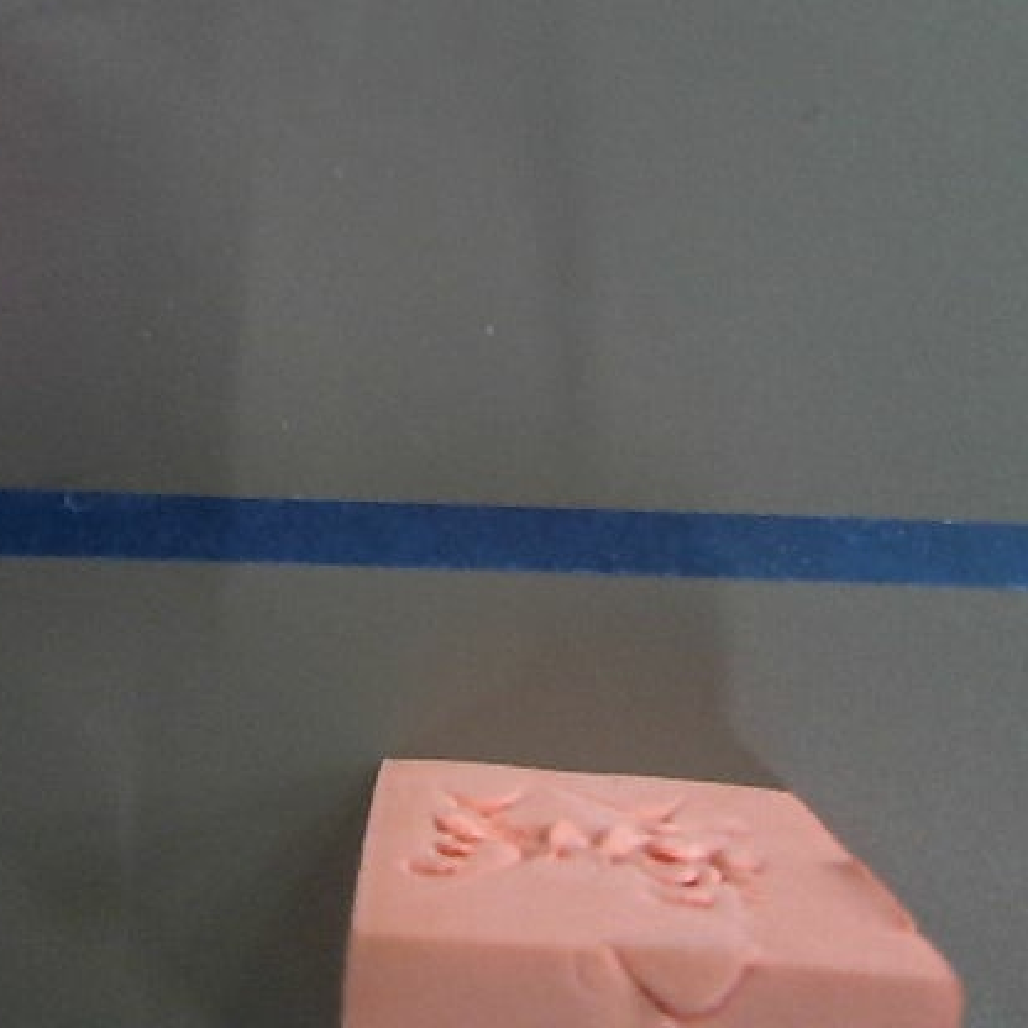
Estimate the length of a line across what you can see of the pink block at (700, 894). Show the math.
Real size ~ 6.1 cm
Endpoints: (357, 894), (888, 894)
Size in pixels = 888 - 357 = 531 px
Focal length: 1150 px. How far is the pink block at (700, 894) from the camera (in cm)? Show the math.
Depth = focal length * real size / size in pixels = 1150 * 6.1 / 531 = 13.2 cm
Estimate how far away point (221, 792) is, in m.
0.169
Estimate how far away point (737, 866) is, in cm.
13.8
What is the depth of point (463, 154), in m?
0.168
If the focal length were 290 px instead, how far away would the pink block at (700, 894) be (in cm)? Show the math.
Depth = focal length * real size / size in pixels = 290 * 6.1 / 531 = 3.3 cm
